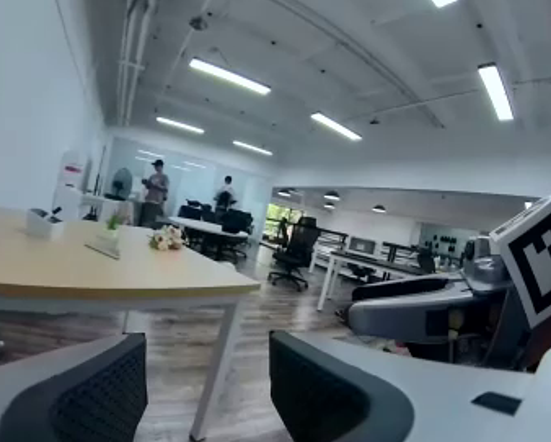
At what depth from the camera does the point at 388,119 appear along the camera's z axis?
5133 mm

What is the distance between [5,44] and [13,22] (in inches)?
5.19

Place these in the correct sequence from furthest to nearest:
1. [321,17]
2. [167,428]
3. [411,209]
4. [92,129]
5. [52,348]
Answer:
[411,209] → [92,129] → [321,17] → [52,348] → [167,428]

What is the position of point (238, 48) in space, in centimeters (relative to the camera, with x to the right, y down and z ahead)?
(-48.3, -289.1, 357.1)

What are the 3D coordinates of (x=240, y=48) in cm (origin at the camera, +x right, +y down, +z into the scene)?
(-45.5, -288.5, 356.9)

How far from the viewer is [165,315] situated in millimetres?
1884

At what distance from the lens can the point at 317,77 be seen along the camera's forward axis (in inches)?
166.11

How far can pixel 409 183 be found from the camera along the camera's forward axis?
4942 mm

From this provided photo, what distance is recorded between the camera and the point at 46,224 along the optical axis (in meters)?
0.598

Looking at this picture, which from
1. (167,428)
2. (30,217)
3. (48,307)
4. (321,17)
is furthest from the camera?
(321,17)

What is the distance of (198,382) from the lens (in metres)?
1.209

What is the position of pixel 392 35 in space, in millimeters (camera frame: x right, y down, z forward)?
(1601, -2290, 2666)

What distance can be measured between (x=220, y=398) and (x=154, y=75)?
5902mm

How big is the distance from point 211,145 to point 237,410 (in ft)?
16.921

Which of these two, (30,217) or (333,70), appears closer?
(30,217)

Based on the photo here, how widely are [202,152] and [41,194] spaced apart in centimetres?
383.4

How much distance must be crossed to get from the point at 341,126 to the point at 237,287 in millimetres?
4290

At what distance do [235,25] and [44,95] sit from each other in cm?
292.1

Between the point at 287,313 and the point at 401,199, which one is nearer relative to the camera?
the point at 287,313

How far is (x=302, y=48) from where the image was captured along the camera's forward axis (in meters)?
3.438

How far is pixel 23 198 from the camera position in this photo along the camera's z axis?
1.279 m

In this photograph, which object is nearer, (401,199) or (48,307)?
(48,307)

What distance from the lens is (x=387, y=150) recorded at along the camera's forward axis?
532.4cm
